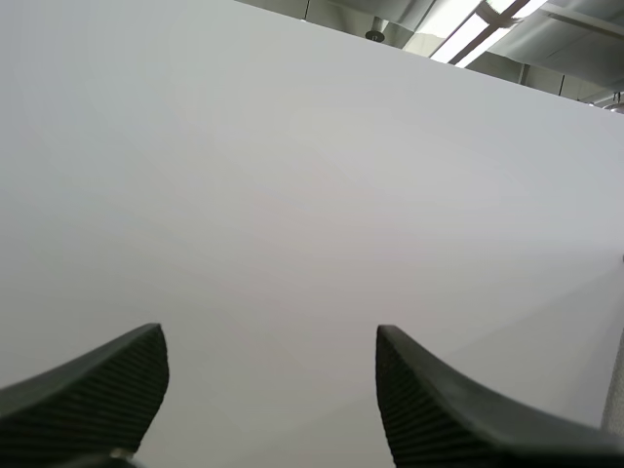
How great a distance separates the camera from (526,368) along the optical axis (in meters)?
0.396

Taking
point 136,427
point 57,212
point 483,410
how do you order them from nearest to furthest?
point 483,410, point 136,427, point 57,212

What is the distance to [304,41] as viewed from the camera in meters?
0.355

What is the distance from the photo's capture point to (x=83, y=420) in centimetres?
7.8

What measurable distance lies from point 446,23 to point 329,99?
1.837m

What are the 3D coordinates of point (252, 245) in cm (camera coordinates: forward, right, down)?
(36.1, -5.9, 0.7)

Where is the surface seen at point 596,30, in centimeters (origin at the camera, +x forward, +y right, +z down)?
(154.5, 116.0, -85.4)

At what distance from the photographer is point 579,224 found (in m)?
0.392

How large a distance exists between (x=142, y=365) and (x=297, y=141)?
28.7cm

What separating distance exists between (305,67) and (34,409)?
0.350m

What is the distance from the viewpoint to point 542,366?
0.398 metres

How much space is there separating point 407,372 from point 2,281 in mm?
397

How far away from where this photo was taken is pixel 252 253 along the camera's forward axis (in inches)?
14.23

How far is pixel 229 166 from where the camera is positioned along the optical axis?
1.160ft

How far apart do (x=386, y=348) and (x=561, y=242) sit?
0.373 meters

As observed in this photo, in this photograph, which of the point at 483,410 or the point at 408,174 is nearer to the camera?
the point at 483,410

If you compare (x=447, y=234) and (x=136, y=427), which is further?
(x=447, y=234)

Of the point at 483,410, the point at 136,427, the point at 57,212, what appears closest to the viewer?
the point at 483,410

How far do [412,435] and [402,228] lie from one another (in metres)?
0.303

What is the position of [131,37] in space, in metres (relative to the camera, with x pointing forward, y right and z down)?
(0.341, -0.167, -0.183)

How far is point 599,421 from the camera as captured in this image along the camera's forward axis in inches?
16.00

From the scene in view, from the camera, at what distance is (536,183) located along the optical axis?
38.6 cm
